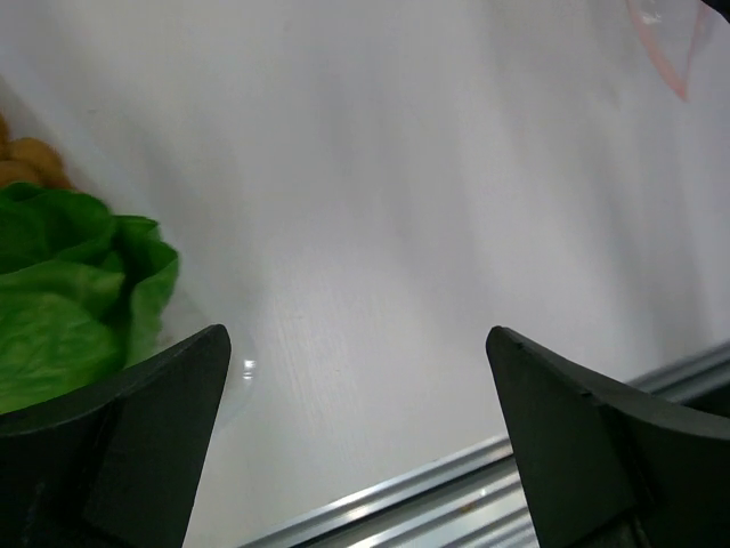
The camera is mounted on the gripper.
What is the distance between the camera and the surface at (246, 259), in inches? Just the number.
14
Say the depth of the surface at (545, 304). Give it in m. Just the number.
0.44
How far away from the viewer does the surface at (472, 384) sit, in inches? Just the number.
17
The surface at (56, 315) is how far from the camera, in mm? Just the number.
153
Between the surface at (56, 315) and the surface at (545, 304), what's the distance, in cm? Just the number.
41
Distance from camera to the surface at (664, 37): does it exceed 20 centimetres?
yes
